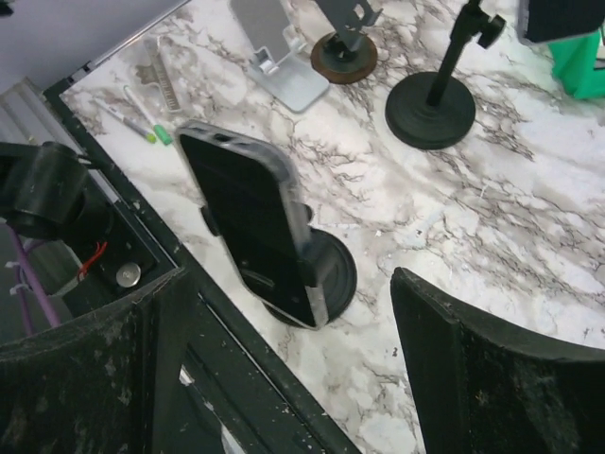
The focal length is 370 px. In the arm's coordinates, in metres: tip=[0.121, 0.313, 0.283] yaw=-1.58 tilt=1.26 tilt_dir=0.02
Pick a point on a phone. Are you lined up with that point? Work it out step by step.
Phone: at (247, 179)
Spot straight below the gripper: (311, 316)
Gap right in the picture ≈ -0.021 m
Gap up in the picture ≈ 0.050 m
Picture right, in the arm's axes = (cos(yaw), sin(yaw)) = (cos(-1.58), sin(-1.58)) = (-0.009, -1.000)
Picture up, in the arm's axes = (-sin(yaw), cos(yaw)) = (1.000, -0.009)
Move = gap right * picture right + gap up * picture up = -0.021 * (-0.009, -1.000) + 0.050 * (1.000, -0.009) = (0.050, 0.021) m
New position = tip + move = (0.121, 0.313) + (0.050, 0.021) = (0.171, 0.334) m
Distance to move = sqrt(0.050^2 + 0.021^2) = 0.054 m
Lined up (within 0.02 m)? 0.054 >= 0.02, so no
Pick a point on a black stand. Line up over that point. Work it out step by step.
Black stand: at (429, 113)
Spot straight below the gripper: (311, 316)
Gap right in the picture ≈ 0.140 m
Gap up in the picture ≈ 0.267 m
Picture right, in the arm's axes = (cos(yaw), sin(yaw)) = (cos(-1.58), sin(-1.58)) = (-0.009, -1.000)
Picture up, in the arm's axes = (-sin(yaw), cos(yaw)) = (1.000, -0.009)
Move = gap right * picture right + gap up * picture up = 0.140 * (-0.009, -1.000) + 0.267 * (1.000, -0.009) = (0.266, -0.142) m
New position = tip + move = (0.121, 0.313) + (0.266, -0.142) = (0.387, 0.171) m
Distance to move = sqrt(0.266^2 + (-0.142)^2) = 0.302 m
Lined up before moving (within 0.02 m)? 0.302 >= 0.02, so no
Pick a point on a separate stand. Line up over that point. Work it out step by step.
Separate stand: at (267, 38)
Spot straight below the gripper: (311, 316)
Gap right in the picture ≈ -0.054 m
Gap up in the picture ≈ 0.354 m
Picture right, in the arm's axes = (cos(yaw), sin(yaw)) = (cos(-1.58), sin(-1.58)) = (-0.009, -1.000)
Picture up, in the arm's axes = (-sin(yaw), cos(yaw)) = (1.000, -0.009)
Move = gap right * picture right + gap up * picture up = -0.054 * (-0.009, -1.000) + 0.354 * (1.000, -0.009) = (0.354, 0.051) m
New position = tip + move = (0.121, 0.313) + (0.354, 0.051) = (0.475, 0.364) m
Distance to move = sqrt(0.354^2 + 0.051^2) = 0.358 m
Lined up before moving (within 0.02 m)? 0.358 >= 0.02, so no
